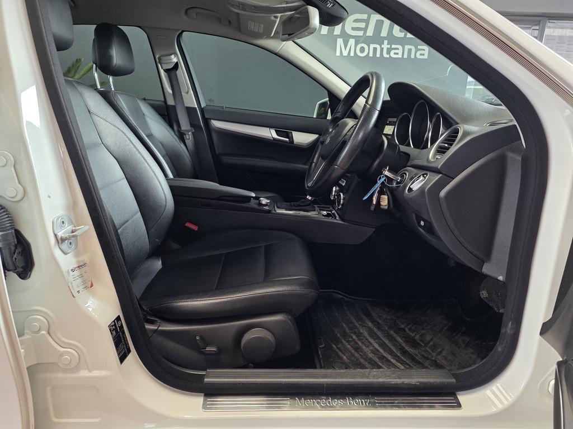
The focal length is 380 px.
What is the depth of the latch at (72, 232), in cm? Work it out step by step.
Edge pixels: (84, 225), (65, 254)
Physical size ≈ 5.7 cm
Size in pixels = √((84 − 65)² + (254 − 225)²) = 35 px
Distance = focal length × physical size ÷ size in pixels = 380 × 5.7 ÷ 35 = 61.9 cm
